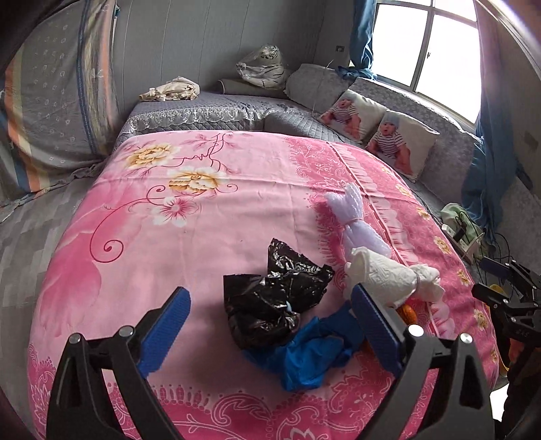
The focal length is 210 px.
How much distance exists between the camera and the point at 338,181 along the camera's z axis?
389mm

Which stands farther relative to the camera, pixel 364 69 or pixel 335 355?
pixel 364 69

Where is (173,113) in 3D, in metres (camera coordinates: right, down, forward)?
(-0.598, -0.716, 1.027)

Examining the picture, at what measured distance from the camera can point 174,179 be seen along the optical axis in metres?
0.306

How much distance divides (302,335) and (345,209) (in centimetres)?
19.0

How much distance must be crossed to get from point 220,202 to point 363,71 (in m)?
1.878

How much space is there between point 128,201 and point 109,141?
5.293ft

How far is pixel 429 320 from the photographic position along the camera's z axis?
0.194 meters

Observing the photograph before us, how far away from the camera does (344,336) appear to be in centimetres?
15.4

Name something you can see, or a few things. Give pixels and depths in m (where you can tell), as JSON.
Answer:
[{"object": "pink flowered cloth", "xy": [169, 244], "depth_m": 0.221}, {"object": "lilac foam net", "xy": [358, 223]}, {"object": "crumpled black bag", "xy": [271, 294], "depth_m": 0.142}, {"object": "blue plastic wad", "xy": [311, 352], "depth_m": 0.139}]

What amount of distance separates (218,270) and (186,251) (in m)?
0.044

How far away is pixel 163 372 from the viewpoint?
125 millimetres

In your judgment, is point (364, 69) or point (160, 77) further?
point (160, 77)

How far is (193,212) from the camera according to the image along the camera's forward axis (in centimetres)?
26.0

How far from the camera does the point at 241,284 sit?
0.170 metres

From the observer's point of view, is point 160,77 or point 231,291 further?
point 160,77

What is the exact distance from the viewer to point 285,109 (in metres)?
1.421

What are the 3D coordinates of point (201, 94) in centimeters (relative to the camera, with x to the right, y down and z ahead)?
(-63.3, -123.3, 151.6)
